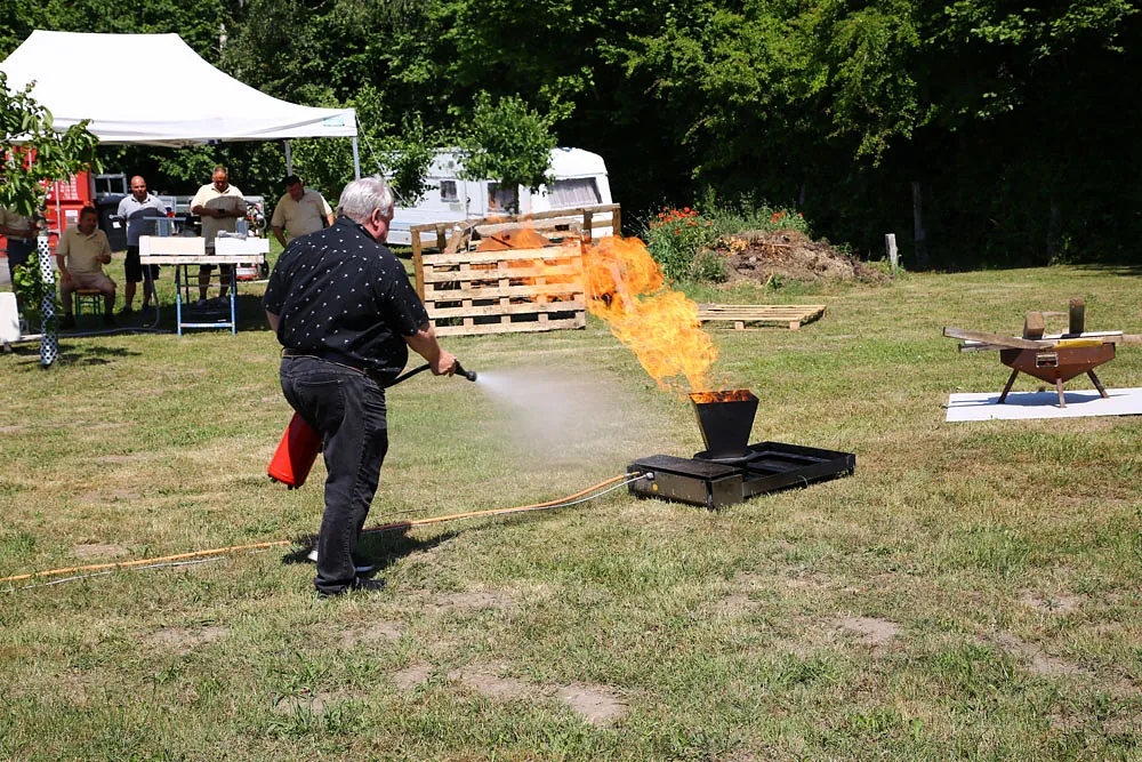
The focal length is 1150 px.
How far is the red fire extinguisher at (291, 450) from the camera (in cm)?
584.4
